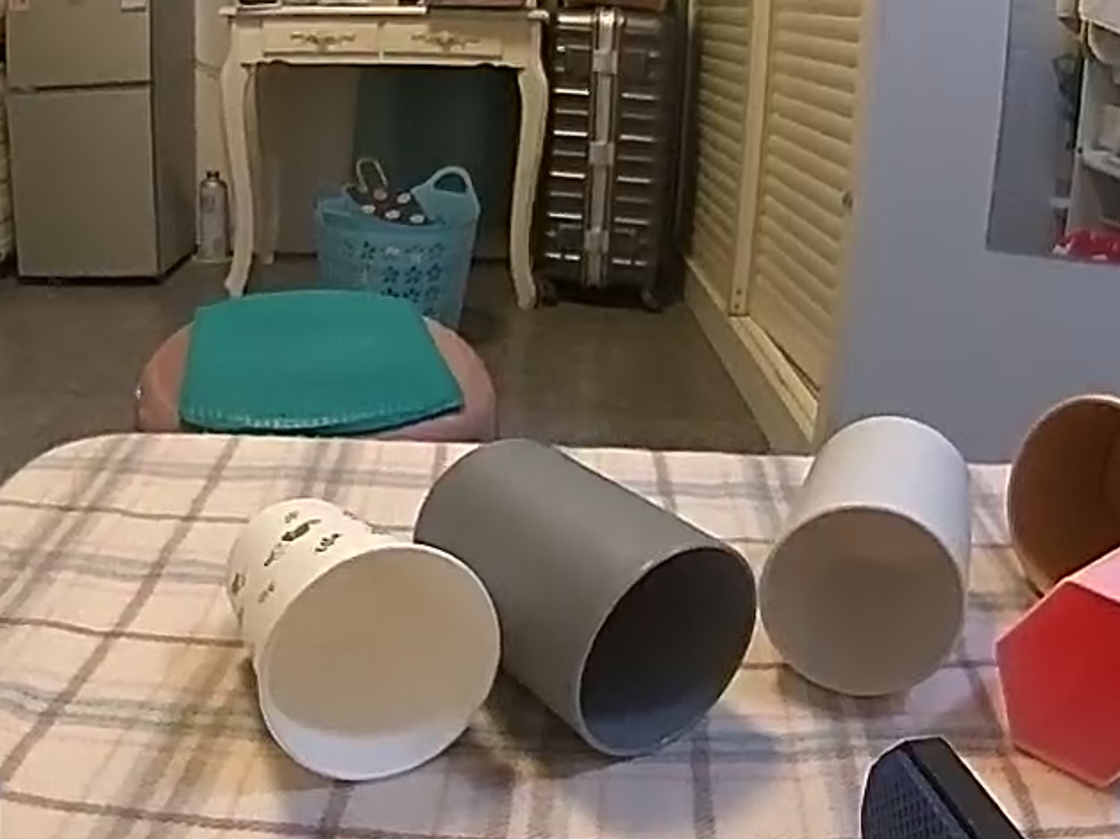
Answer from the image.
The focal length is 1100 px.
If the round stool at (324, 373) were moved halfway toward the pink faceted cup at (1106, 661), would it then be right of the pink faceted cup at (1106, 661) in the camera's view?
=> no
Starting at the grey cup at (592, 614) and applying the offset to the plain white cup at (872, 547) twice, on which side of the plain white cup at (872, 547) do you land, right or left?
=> right
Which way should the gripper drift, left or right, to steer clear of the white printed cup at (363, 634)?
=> right
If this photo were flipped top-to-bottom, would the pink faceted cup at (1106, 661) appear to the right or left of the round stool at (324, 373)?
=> right
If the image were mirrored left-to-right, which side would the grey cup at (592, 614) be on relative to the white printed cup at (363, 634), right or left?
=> left
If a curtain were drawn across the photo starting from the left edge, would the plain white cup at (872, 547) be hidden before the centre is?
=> no
